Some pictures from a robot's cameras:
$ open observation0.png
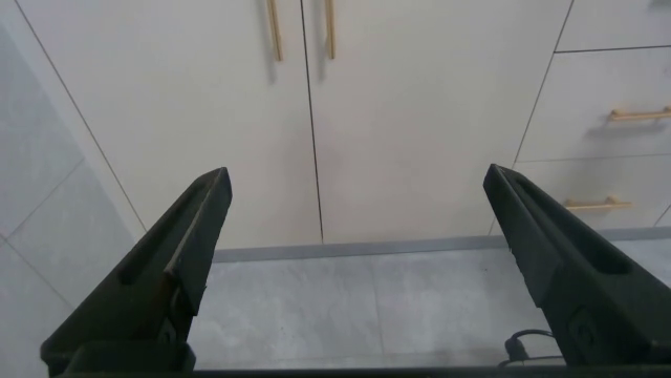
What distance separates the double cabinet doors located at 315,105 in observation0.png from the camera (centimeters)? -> About 60.5 cm
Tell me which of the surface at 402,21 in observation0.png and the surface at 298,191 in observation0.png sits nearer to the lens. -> The surface at 402,21 in observation0.png
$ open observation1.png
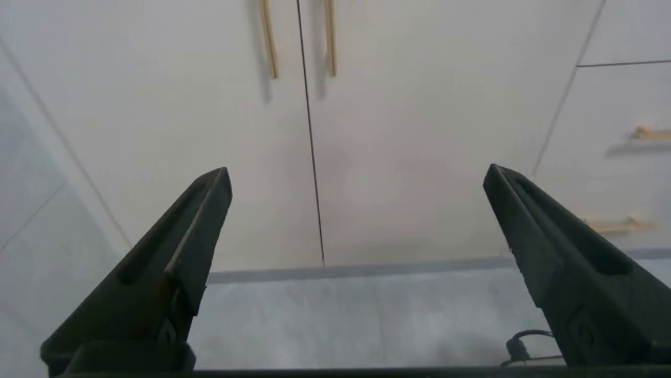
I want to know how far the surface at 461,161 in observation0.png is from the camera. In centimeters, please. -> About 70.9 cm
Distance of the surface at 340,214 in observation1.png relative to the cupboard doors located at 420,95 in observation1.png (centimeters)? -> About 28.1 cm
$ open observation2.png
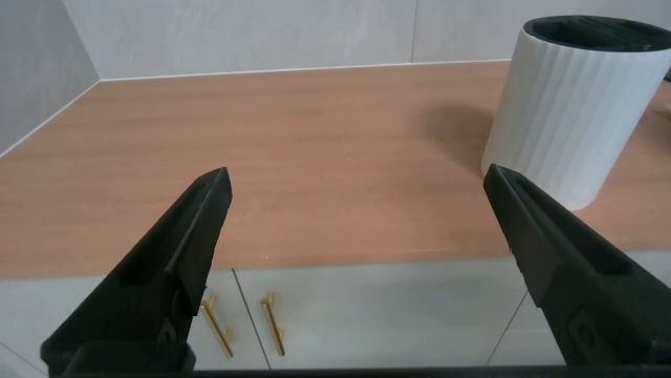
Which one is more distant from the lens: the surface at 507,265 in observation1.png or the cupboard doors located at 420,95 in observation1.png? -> The surface at 507,265 in observation1.png
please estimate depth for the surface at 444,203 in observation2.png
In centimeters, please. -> About 45.3 cm
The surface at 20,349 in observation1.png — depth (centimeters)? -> About 47.9 cm
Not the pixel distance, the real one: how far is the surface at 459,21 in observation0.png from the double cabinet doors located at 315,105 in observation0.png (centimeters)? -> About 26.9 cm
